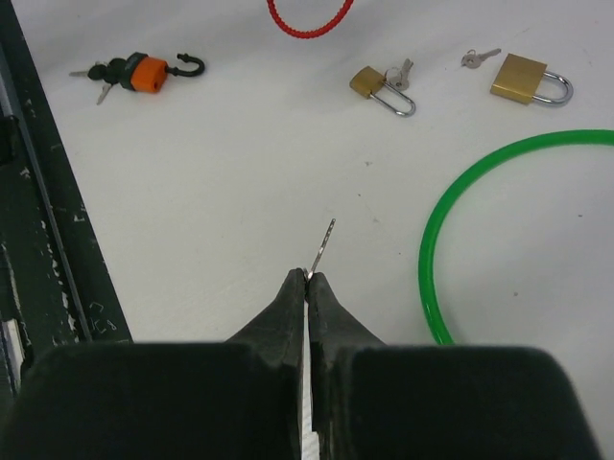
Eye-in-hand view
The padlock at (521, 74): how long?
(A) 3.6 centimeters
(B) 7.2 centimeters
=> (B)
